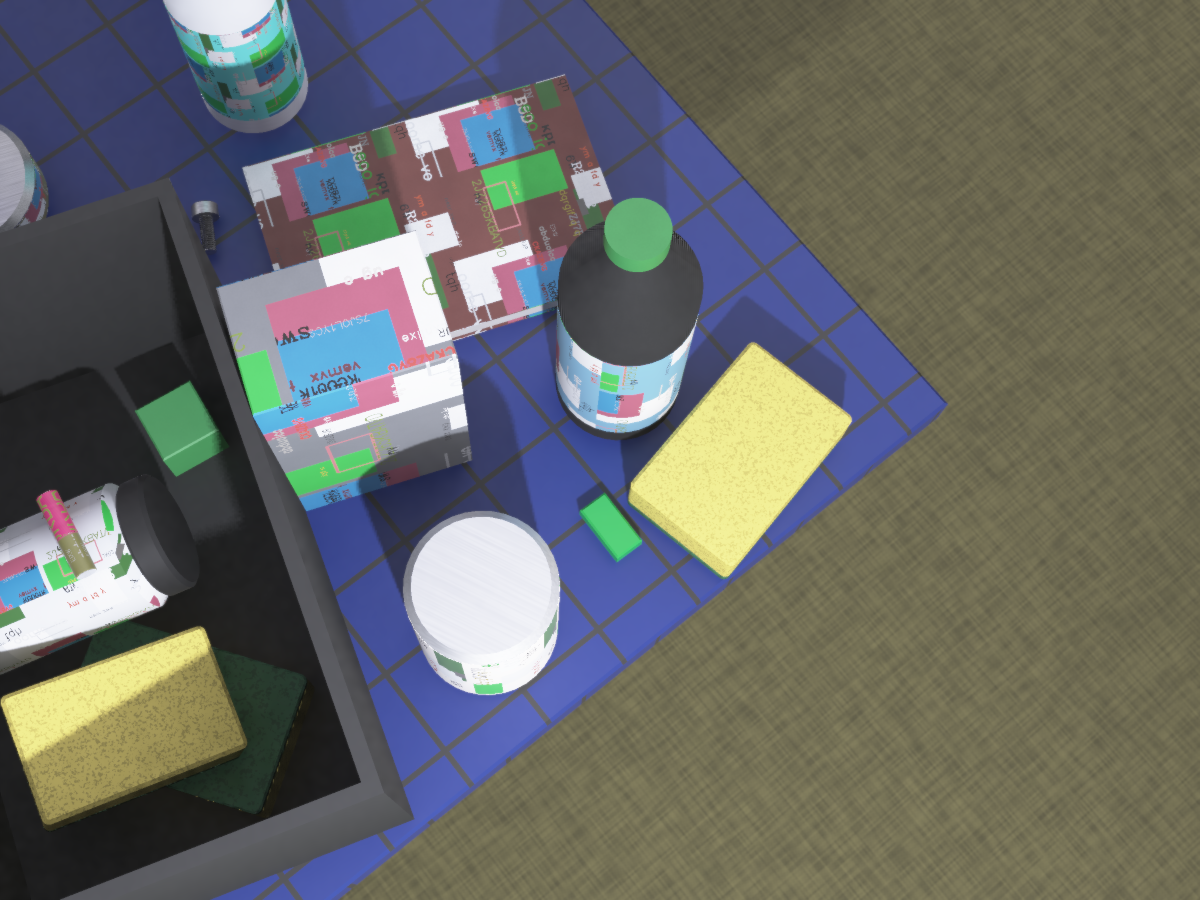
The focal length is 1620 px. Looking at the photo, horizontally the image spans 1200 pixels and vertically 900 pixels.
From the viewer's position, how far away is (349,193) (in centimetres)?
91.8

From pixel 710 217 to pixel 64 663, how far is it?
43.4cm

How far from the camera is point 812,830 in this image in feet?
5.411

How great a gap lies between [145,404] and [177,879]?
30.3cm

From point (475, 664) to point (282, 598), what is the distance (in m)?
0.157

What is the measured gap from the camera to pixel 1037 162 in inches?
73.75

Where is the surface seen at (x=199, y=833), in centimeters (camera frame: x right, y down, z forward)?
(-20.5, 19.6, 82.7)

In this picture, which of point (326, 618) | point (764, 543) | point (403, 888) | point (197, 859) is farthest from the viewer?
point (403, 888)

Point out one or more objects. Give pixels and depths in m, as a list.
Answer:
- sponge [738, 460]: 0.858 m
- jar [124, 579]: 0.773 m

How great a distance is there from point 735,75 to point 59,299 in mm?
1225

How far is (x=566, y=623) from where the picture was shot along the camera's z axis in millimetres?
867

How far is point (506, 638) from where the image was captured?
2.471ft

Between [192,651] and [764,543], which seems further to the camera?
[764,543]

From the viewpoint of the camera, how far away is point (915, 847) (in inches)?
64.88

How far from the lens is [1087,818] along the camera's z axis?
5.454 feet

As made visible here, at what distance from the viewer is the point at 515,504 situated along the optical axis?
2.904 ft

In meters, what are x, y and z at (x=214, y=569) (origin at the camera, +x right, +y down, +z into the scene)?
(-0.206, 0.064, 0.866)

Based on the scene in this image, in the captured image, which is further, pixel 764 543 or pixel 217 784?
pixel 764 543
